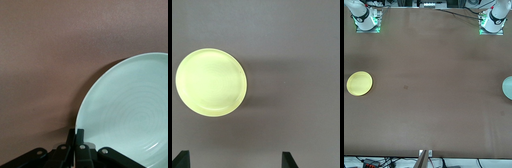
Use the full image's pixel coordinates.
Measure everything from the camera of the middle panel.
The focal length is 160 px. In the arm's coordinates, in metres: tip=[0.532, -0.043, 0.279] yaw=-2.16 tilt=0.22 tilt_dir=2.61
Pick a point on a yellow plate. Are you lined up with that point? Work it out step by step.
Yellow plate: pixel (211, 82)
Where the gripper would land: (241, 86)
Offset right in the picture ≈ -0.080 m
Offset up in the picture ≈ 0.010 m
Picture right, in the arm's axes = (cos(yaw), sin(yaw)) = (cos(-2.16), sin(-2.16)) = (-0.556, -0.831)
Picture up, in the arm's axes = (-sin(yaw), cos(yaw)) = (0.831, -0.556)
Move = offset right · picture right + offset up · picture up = -0.080 · (-0.556, -0.831) + 0.010 · (0.831, -0.556) = (0.053, 0.061) m
New position = tip + move = (0.532, -0.043) + (0.053, 0.061) = (0.585, 0.018) m
Length of the move = √(0.053² + 0.061²) = 0.081 m
Lined up (within 0.02 m)? 0.081 ≥ 0.02, so no
